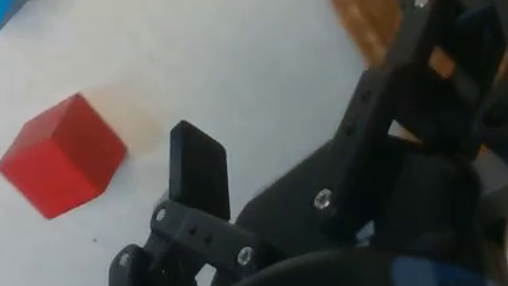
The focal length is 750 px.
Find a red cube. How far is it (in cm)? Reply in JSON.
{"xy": [65, 157], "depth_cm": 43.4}
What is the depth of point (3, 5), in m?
0.380
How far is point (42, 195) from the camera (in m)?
0.456
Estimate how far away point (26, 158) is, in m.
0.440
